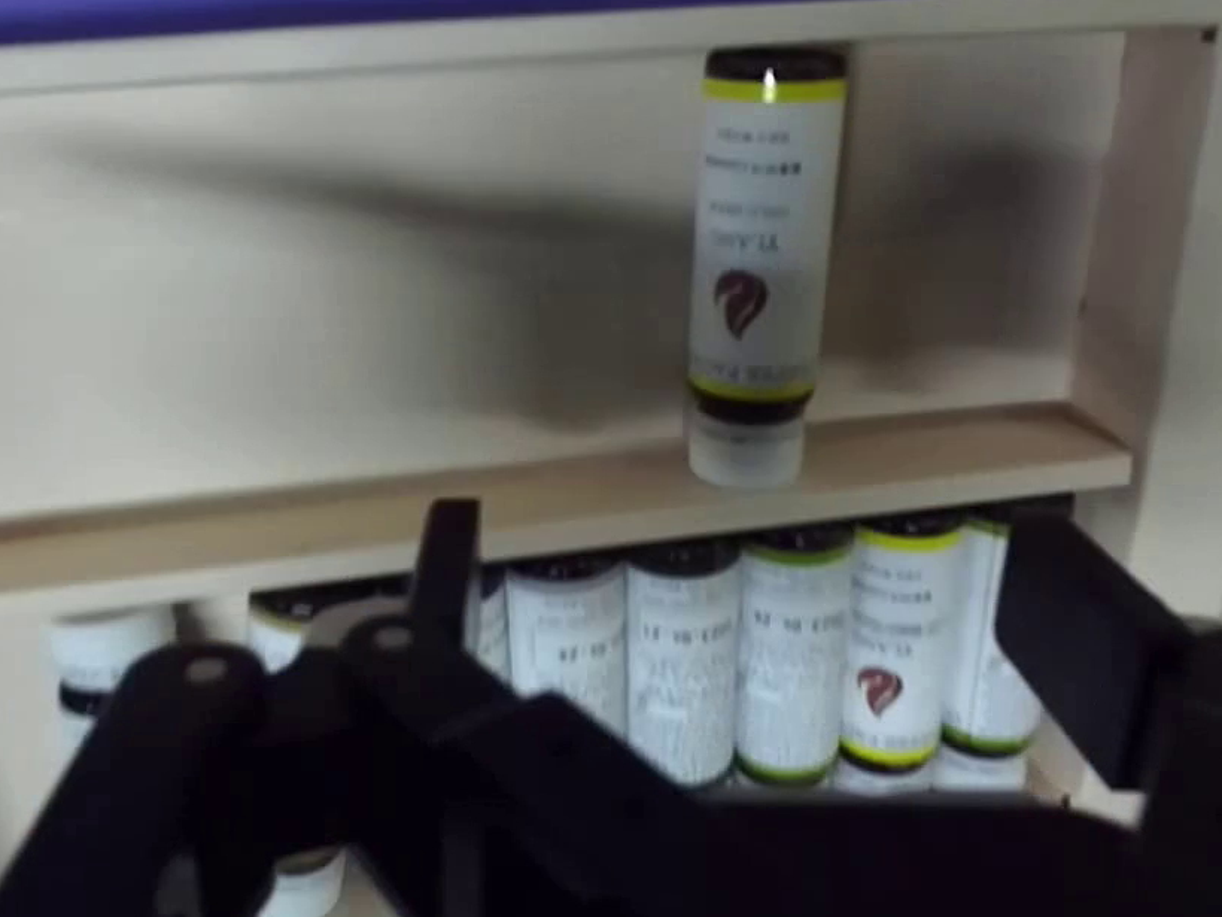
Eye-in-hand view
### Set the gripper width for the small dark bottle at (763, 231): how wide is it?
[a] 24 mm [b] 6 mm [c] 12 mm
a

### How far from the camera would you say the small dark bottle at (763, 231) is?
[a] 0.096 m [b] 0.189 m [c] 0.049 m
b

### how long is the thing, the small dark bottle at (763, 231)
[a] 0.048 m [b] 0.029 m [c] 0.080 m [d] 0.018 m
c

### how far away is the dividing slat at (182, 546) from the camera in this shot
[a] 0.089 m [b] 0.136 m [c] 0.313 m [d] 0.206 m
d

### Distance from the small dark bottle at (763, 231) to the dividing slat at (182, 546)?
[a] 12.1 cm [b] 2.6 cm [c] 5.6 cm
a

